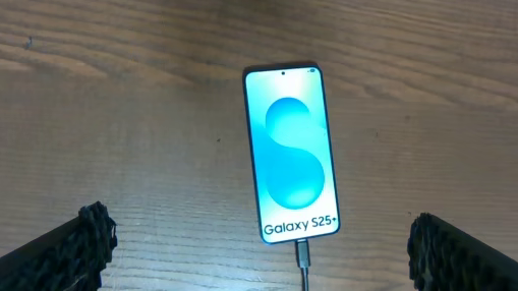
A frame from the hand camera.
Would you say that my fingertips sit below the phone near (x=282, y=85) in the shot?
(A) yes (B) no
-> A
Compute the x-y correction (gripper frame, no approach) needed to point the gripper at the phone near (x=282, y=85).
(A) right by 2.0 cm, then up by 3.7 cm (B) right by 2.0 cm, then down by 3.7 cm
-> B
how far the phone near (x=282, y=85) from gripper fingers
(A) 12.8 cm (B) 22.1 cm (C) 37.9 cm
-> B
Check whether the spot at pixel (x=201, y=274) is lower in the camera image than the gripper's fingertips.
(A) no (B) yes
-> B
